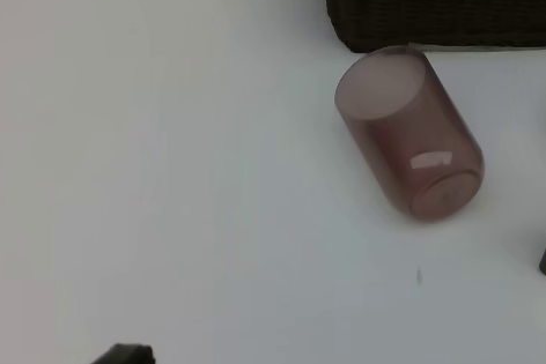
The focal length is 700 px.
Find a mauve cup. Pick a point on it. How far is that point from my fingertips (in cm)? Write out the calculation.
Where the fingertips would meet: pixel (375, 362), depth ~ 12.4 cm
Mauve cup: pixel (421, 151), depth ~ 40.2 cm
Ahead = object depth - fingertip depth = 40.2 - 12.4 = 27.8 cm
Right of the fingertips ~ 3.4 cm
Down from the fingertips ~ -5.3 cm
Straight-line distance = sqrt(ahead**2 + right**2 + down**2) = sqrt(27.8**2 + 3.4**2 + (-5.3)**2) = 28.5 cm
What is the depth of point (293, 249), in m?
0.431
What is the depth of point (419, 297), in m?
0.412
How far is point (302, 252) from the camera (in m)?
0.429
